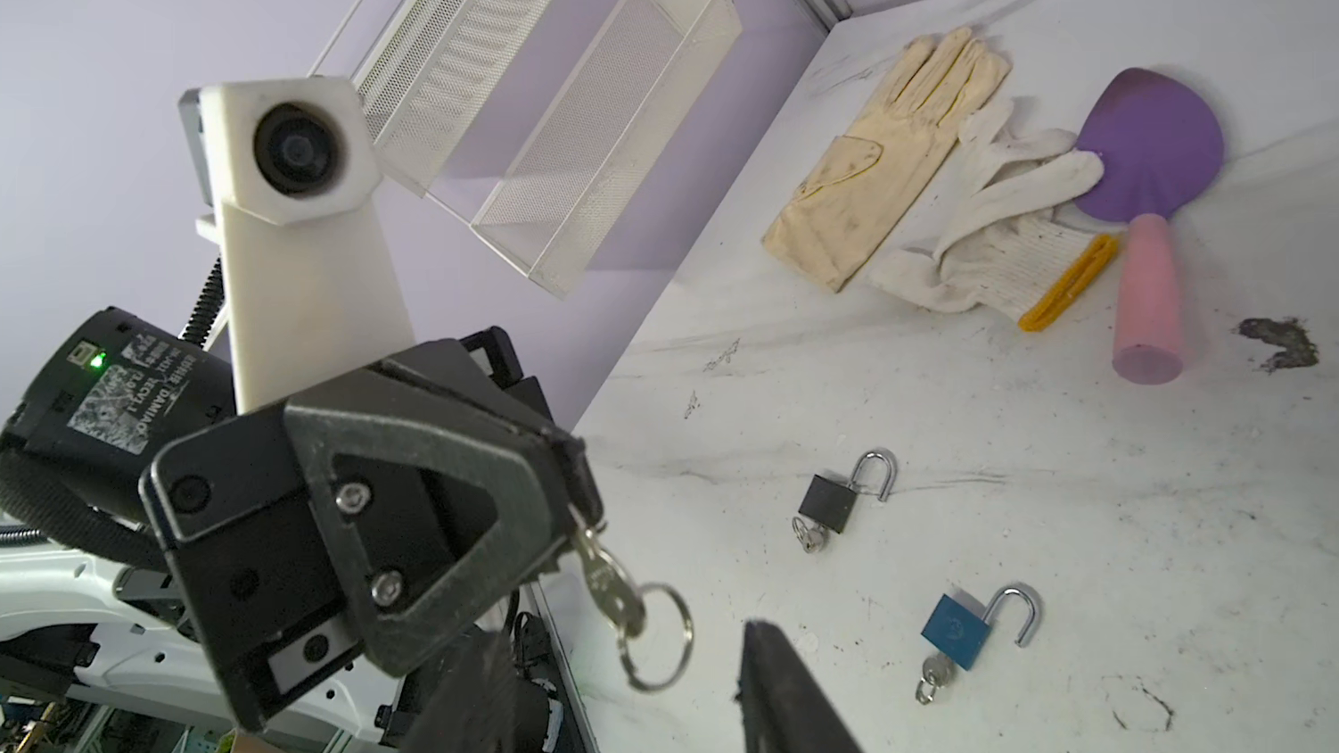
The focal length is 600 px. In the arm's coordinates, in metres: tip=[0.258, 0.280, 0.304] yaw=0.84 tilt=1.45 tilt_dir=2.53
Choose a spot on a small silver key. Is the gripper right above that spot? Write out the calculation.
Small silver key: pixel (610, 590)
Where the gripper would land: below the picture
Gap right in the picture ≈ 0.001 m
Gap up in the picture ≈ 0.009 m
Picture right, in the arm's axes = (cos(yaw), sin(yaw)) = (cos(0.84), sin(0.84)) = (0.667, 0.745)
Picture up, in the arm's axes = (-sin(yaw), cos(yaw)) = (-0.745, 0.667)
Move = gap right × picture right + gap up × picture up = 0.001 × (0.667, 0.745) + 0.009 × (-0.745, 0.667) = (-0.006, 0.007) m
New position = tip + move = (0.258, 0.280) + (-0.006, 0.007) = (0.252, 0.287) m
Length of the move = √((-0.006)² + 0.007²) = 0.009 m
Lined up (within 0.02 m)? 0.009 < 0.02, so yes
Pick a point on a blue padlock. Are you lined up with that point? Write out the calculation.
Blue padlock: pixel (957, 630)
Where the gripper would land: below the picture
Gap right in the picture ≈ -0.028 m
Gap up in the picture ≈ 0.111 m
Picture right, in the arm's axes = (cos(yaw), sin(yaw)) = (cos(0.84), sin(0.84)) = (0.667, 0.745)
Picture up, in the arm's axes = (-sin(yaw), cos(yaw)) = (-0.745, 0.667)
Move = gap right × picture right + gap up × picture up = -0.028 × (0.667, 0.745) + 0.111 × (-0.745, 0.667) = (-0.101, 0.053) m
New position = tip + move = (0.258, 0.280) + (-0.101, 0.053) = (0.157, 0.333) m
Length of the move = √((-0.101)² + 0.053²) = 0.114 m
Lined up (within 0.02 m)? 0.114 ≥ 0.02, so no
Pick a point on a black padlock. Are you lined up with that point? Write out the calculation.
Black padlock: pixel (828, 500)
Where the gripper would land: below the picture
Gap right in the picture ≈ -0.071 m
Gap up in the picture ≈ 0.208 m
Picture right, in the arm's axes = (cos(yaw), sin(yaw)) = (cos(0.84), sin(0.84)) = (0.667, 0.745)
Picture up, in the arm's axes = (-sin(yaw), cos(yaw)) = (-0.745, 0.667)
Move = gap right × picture right + gap up × picture up = -0.071 × (0.667, 0.745) + 0.208 × (-0.745, 0.667) = (-0.202, 0.086) m
New position = tip + move = (0.258, 0.280) + (-0.202, 0.086) = (0.056, 0.366) m
Length of the move = √((-0.202)² + 0.086²) = 0.220 m
Lined up (within 0.02 m)? 0.220 ≥ 0.02, so no
